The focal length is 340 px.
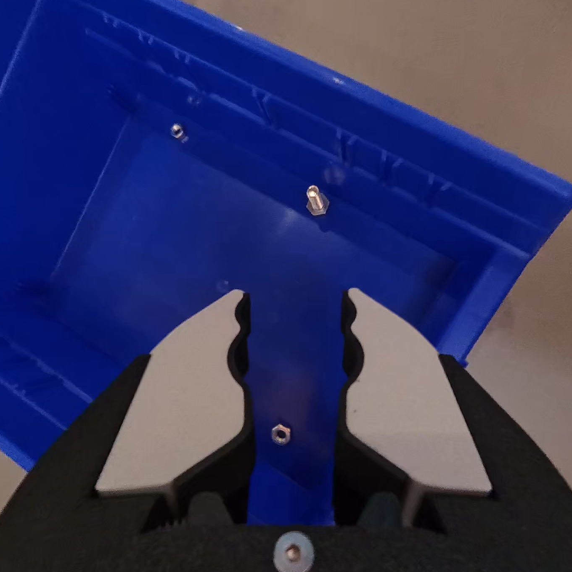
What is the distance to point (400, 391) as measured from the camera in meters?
0.078

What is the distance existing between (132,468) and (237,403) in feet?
0.078

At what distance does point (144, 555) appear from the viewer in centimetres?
4.6

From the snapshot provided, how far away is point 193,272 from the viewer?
0.255 m

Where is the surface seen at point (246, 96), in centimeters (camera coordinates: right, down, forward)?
(-2.0, -9.4, 18.5)

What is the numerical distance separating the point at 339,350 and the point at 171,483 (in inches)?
6.96

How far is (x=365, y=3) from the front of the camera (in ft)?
0.800

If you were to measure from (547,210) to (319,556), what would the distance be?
140 mm

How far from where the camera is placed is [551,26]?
0.708ft

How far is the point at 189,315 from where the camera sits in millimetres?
253

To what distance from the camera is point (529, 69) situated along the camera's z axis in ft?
0.710

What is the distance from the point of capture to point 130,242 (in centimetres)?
26.8

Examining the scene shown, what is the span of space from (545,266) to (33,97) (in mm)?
324

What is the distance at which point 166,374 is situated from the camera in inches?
3.36

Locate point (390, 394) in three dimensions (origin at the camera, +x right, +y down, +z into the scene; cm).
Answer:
(2.5, 2.7, 7.7)

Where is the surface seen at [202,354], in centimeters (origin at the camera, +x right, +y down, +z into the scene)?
(-2.3, 2.0, 9.1)
